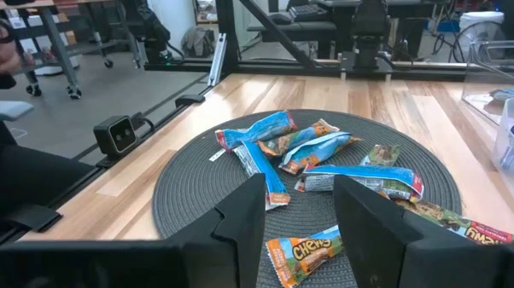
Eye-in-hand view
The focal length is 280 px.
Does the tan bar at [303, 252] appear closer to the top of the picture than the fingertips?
No.
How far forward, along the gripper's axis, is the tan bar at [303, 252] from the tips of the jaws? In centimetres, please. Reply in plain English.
Measured along the approach axis, the fingertips are short of the tan bar at [303, 252] by 9.1 cm.
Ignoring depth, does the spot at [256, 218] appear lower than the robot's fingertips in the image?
Yes.
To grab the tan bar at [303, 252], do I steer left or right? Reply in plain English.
With respect to the fingers, the tan bar at [303, 252] is located on the right.
